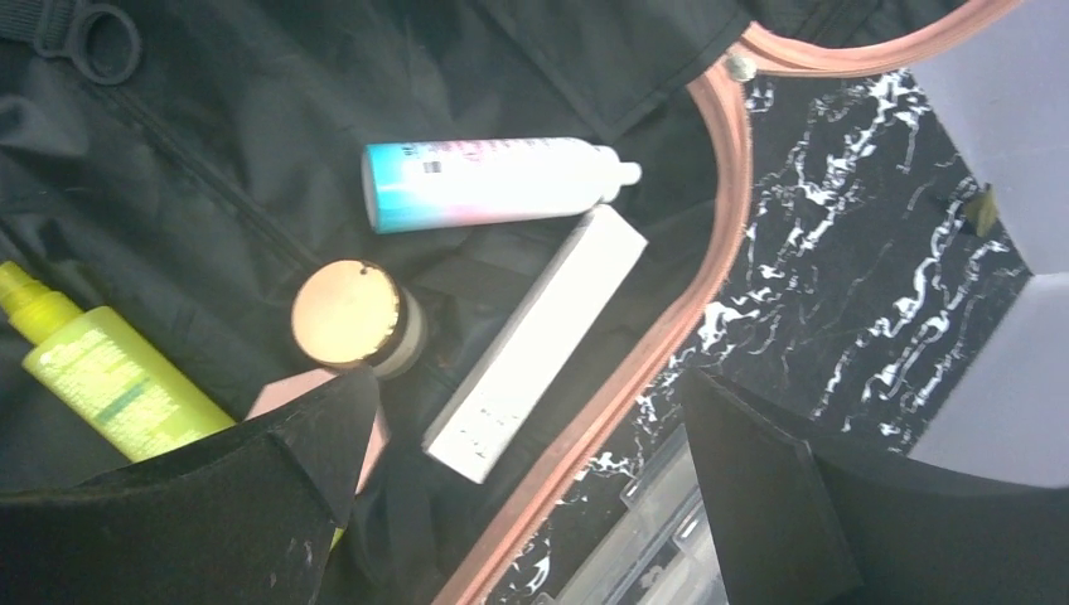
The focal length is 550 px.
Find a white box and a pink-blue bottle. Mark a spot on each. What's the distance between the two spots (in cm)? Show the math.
White box: at (535, 342), depth ≈ 29.8 cm
Pink-blue bottle: at (485, 183), depth ≈ 27.7 cm
Offset across the image ≈ 8.5 cm
Depth offset = 29.8 - 27.7 = 2.1 cm
Straight-line distance = sqrt(offset across the image^2 + depth offset^2) = sqrt(8.5^2 + 2.1^2) = 8.8 cm
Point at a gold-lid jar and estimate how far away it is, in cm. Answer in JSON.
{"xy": [346, 316], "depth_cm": 26.4}
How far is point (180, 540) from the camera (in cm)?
6.7
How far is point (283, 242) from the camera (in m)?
0.308
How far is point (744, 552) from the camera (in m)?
0.106
